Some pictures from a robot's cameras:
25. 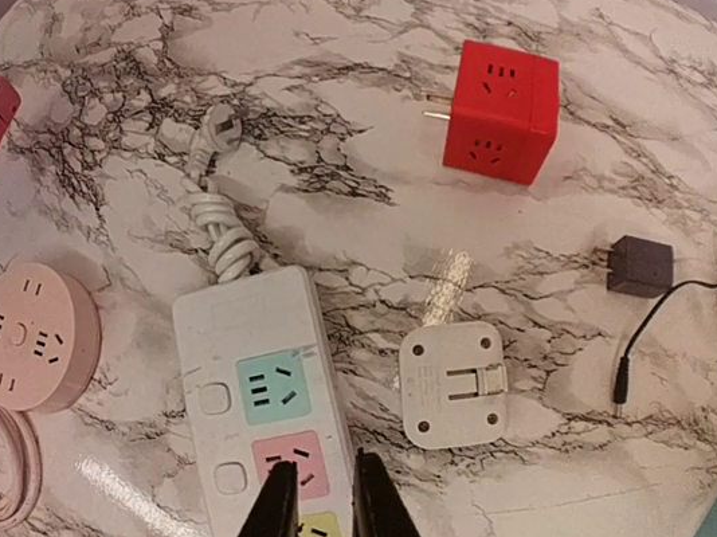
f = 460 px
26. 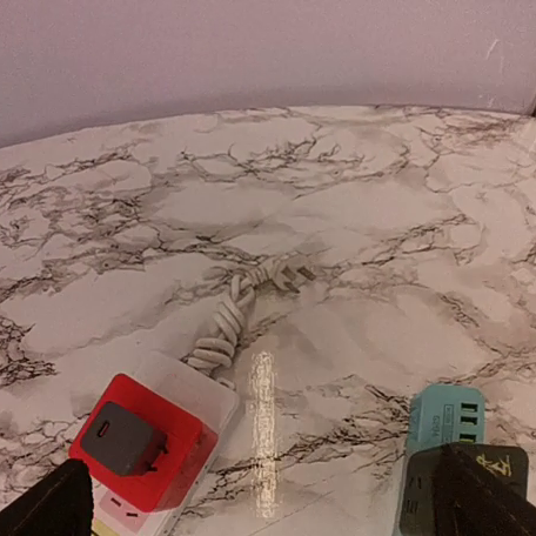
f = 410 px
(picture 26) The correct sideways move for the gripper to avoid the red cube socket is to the right.
